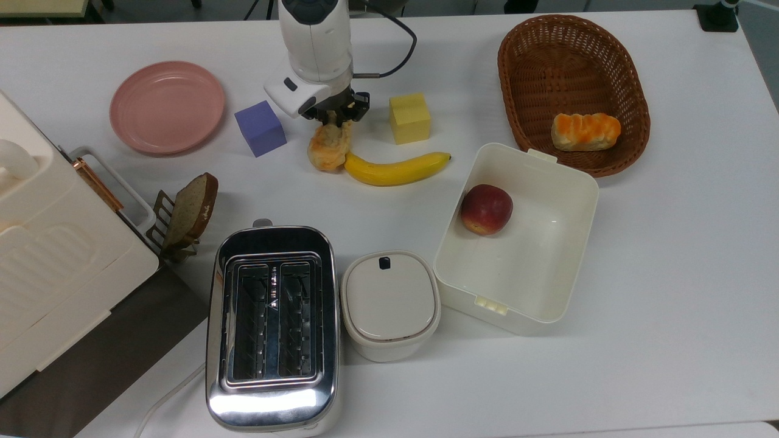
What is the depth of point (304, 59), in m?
0.684
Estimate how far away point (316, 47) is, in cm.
65.5
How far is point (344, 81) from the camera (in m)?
0.762
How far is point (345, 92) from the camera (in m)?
0.808
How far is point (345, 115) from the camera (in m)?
0.912
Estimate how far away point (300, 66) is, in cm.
71.4
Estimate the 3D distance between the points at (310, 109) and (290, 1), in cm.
30.3
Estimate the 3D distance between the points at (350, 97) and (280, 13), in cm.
23.0
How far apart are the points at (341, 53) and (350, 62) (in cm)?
5.1
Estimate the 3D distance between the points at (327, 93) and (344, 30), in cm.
11.7
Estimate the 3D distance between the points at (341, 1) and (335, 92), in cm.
16.1
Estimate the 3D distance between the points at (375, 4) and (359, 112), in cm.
21.4
